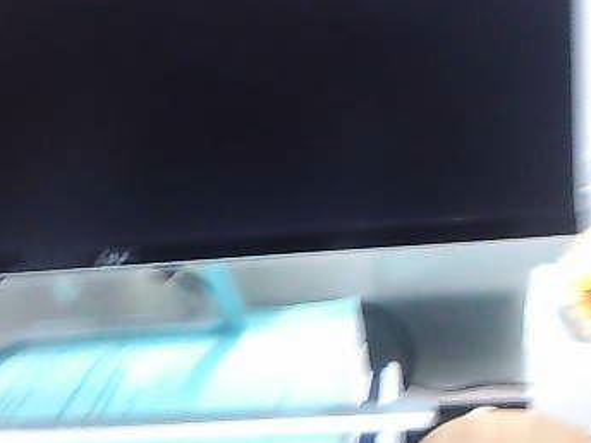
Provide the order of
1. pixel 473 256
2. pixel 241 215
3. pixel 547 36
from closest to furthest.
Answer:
pixel 547 36 < pixel 241 215 < pixel 473 256

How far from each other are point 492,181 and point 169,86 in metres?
0.19

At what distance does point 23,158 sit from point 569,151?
1.010 ft

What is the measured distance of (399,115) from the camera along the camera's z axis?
1.402 ft

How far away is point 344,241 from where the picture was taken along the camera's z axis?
449 mm

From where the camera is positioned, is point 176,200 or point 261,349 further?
point 261,349

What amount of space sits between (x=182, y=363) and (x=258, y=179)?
6.18 inches

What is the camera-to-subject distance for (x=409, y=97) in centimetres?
42.4

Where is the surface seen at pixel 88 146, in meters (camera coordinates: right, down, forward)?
(-0.118, -0.043, 0.452)

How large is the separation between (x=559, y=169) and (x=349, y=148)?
11.6cm

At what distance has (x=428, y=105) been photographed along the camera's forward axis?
0.42 meters

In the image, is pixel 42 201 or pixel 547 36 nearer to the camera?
pixel 547 36

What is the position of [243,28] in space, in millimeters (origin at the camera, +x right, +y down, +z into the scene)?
(-28, -105, 425)

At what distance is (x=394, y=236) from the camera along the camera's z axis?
0.44m

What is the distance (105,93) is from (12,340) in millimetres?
249

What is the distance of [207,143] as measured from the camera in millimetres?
445

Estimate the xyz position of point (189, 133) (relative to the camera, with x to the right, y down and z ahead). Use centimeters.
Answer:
(-6.0, -5.0, 44.4)

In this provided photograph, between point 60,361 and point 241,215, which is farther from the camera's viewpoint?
point 60,361

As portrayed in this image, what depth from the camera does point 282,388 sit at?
0.48m

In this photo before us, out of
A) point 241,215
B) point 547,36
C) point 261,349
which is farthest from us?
point 261,349

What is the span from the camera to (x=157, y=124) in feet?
1.46

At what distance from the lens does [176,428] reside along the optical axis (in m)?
0.43

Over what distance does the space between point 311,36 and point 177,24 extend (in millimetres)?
74
